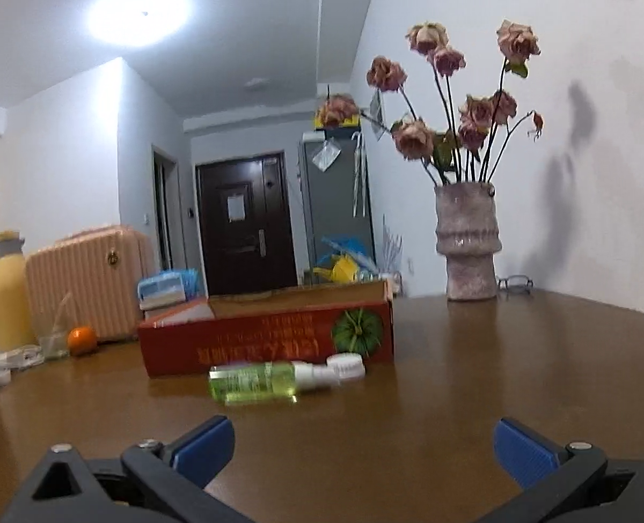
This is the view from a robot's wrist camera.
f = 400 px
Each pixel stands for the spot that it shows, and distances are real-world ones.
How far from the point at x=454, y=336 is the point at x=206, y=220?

488.6cm

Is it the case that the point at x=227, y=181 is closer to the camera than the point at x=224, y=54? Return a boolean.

False

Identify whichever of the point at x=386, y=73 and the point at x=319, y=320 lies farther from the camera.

The point at x=386, y=73

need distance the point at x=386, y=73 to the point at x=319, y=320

48.5cm

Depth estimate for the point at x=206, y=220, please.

505.1cm

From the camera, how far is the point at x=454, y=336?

50.8cm

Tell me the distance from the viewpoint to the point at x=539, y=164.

79.2cm

